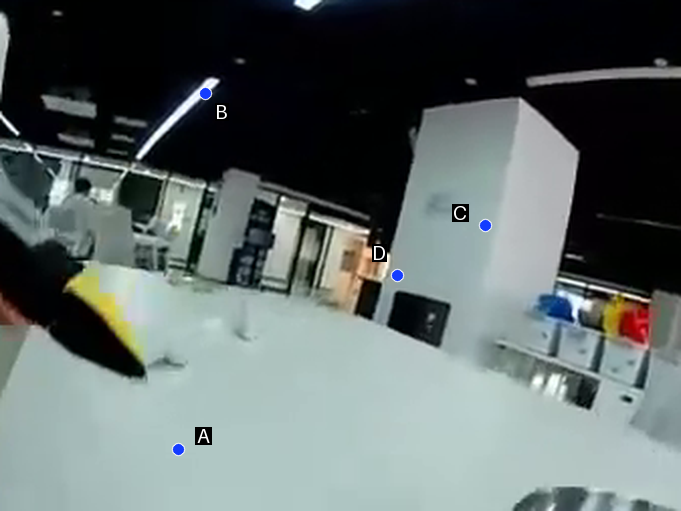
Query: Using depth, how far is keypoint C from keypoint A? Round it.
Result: Around 2.9 m, point to point.
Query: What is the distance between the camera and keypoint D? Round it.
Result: I'd say 3.5 m.
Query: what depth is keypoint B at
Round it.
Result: Roughly 4.5 m.
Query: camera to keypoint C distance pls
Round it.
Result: 2.9 m from the camera.
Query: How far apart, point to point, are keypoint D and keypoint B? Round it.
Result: Approximately 3.0 m.
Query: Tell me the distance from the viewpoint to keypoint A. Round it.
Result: Roughly 0.3 m from the viewpoint.
